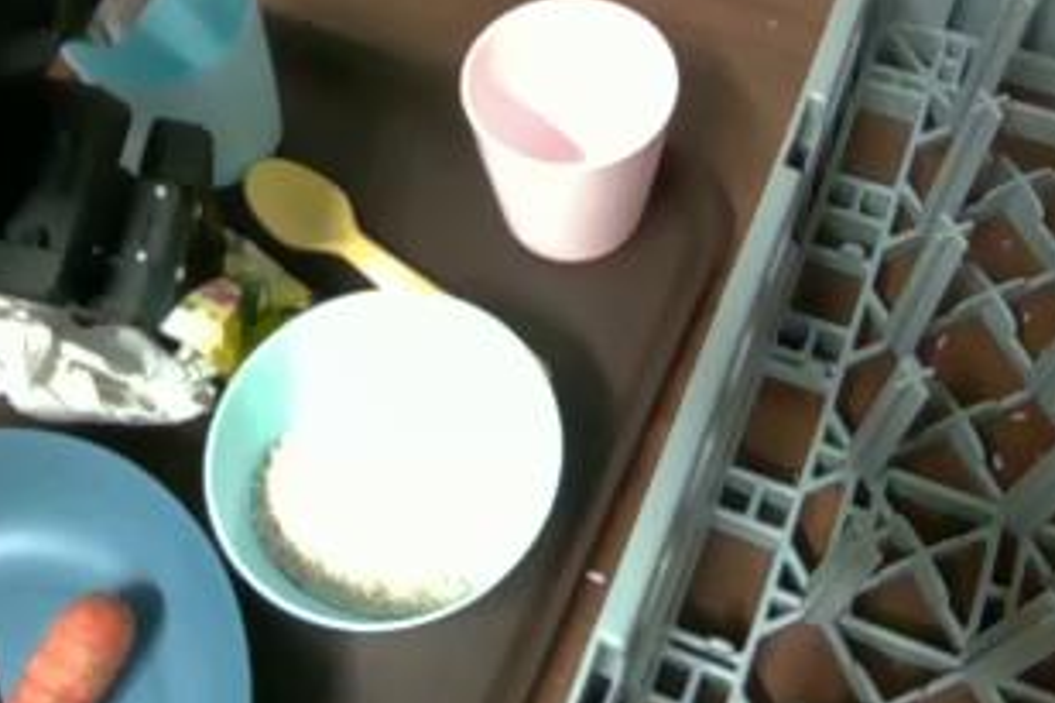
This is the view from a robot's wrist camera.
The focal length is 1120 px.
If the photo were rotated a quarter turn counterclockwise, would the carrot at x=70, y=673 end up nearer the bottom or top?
bottom
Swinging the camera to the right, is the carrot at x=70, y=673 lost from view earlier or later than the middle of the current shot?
earlier
